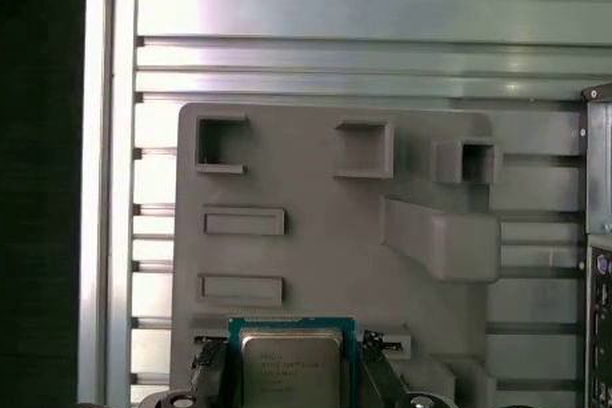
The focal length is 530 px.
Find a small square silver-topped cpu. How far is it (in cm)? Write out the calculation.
Location: (292, 366)
Edge pixels: (243, 384), (342, 384)
Apparent span = 342 − 243 = 99 px
Physical span ≈ 2.9 cm
Depth = focal length × physical span / apparent span = 530 × 2.9 / 99 = 15.5 cm
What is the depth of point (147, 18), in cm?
37.9
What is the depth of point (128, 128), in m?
0.376
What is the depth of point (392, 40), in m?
0.377
